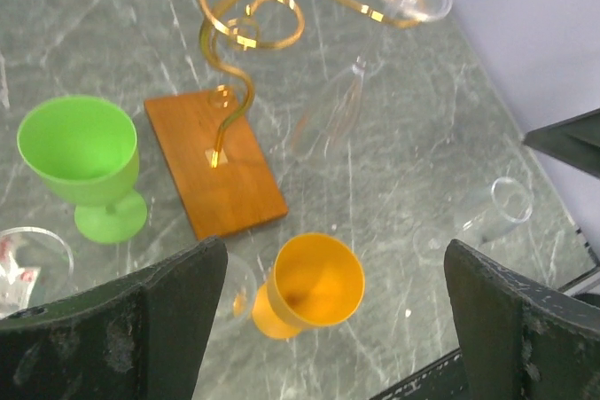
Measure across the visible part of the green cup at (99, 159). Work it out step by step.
Physical span ≈ 8.0 cm
Edge pixels: (56, 194), (135, 131)
Span in the image = √((135 − 56)² + (194 − 131)²) = 101 px
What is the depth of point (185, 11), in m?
0.612
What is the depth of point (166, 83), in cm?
54.5
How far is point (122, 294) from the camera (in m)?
0.086
